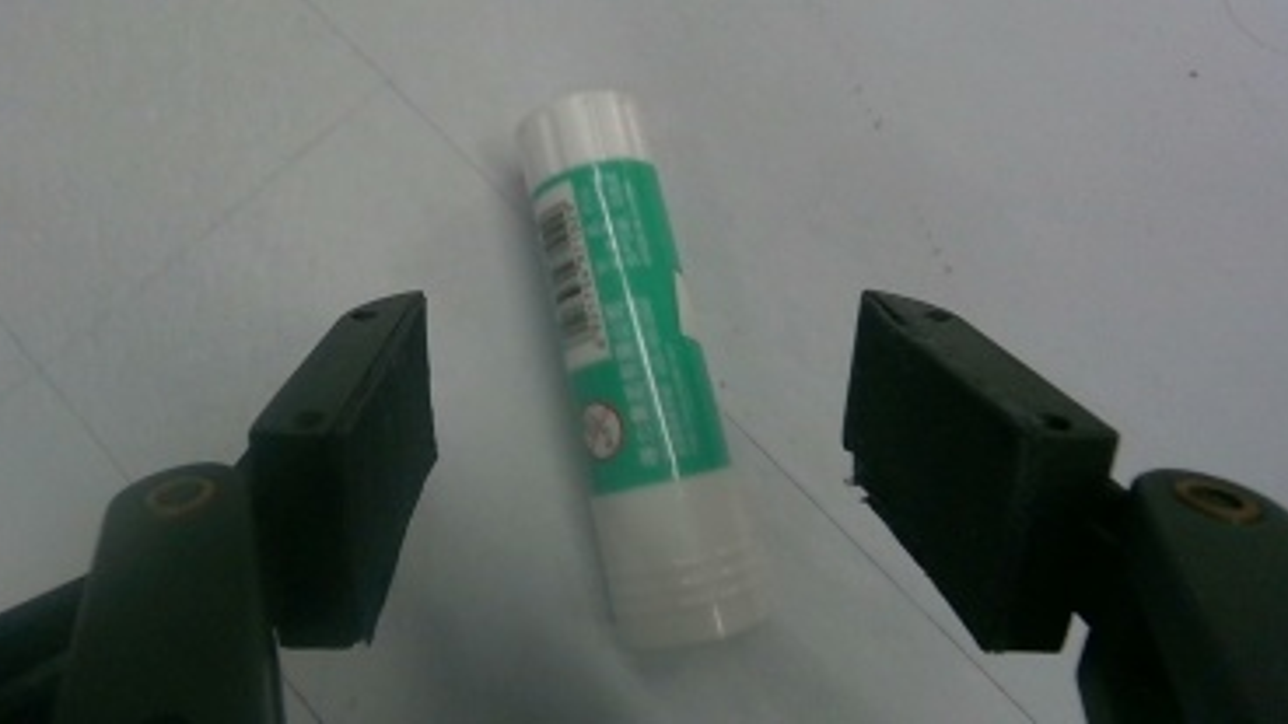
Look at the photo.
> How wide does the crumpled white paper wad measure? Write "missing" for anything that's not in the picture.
missing
